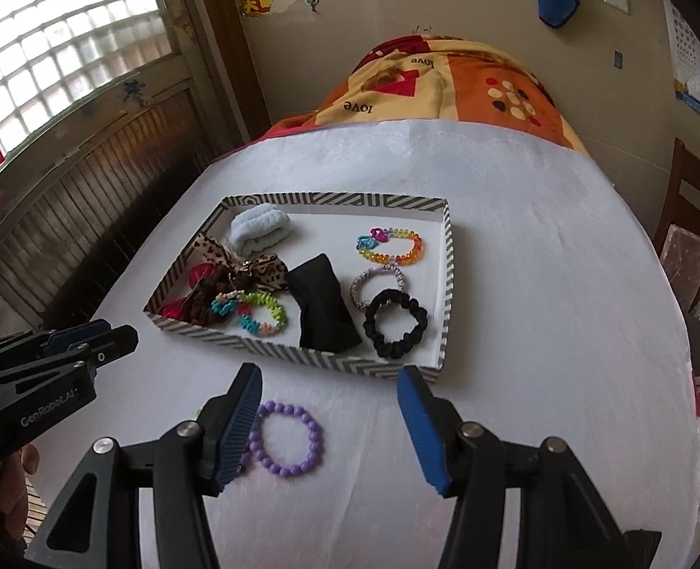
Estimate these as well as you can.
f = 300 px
> How far away does the orange patterned blanket at <439, 85> sit from the point where this was shot? Answer in cm. Digits only.
48.0
> Please tell me the depth of the spot at <239, 70> as seen from the camera. Answer in cm. Digits only.
65.5
> Is the spot at <244, 41> set back farther from the camera than the black scrunchie at <395, 323>? Write 1 for yes and 0 for no.
1
> I want to know how far the spot at <546, 211> is from the spot at <244, 41>. Answer in cm. Digits only.
86.5
> Is the spot at <162, 357> farther from the camera than the spot at <546, 211>? Write 1 for yes and 0 for no.
0
> Find the distance between the spot at <127, 294> and the camera. Answer in cm. Digits only.
36.9
> Estimate the distance between the camera and the spot at <179, 322>. Answer in cm. Digits only.
27.6
> If I'm looking through this camera, how far away is the spot at <242, 112>? Answer in cm. Digits only.
73.3
